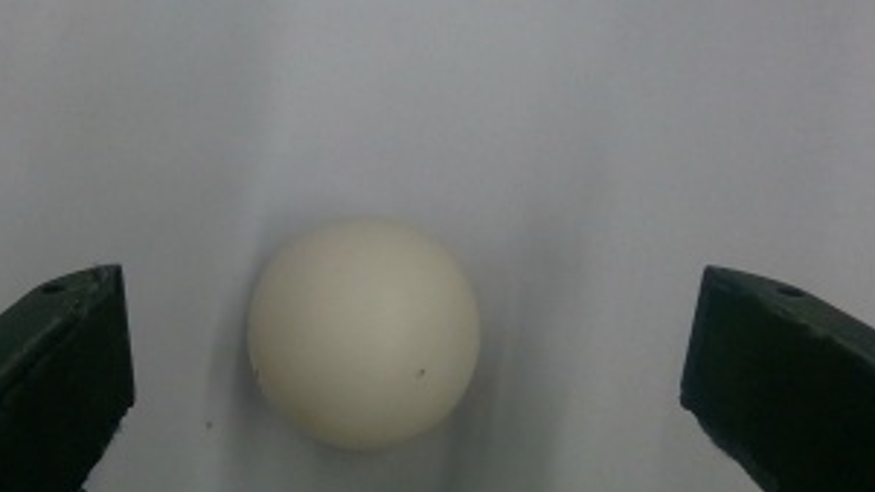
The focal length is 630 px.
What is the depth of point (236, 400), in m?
0.140
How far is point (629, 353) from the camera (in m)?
0.136
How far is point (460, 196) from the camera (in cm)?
14.1
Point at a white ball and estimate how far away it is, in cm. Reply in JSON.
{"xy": [367, 339], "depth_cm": 10.0}
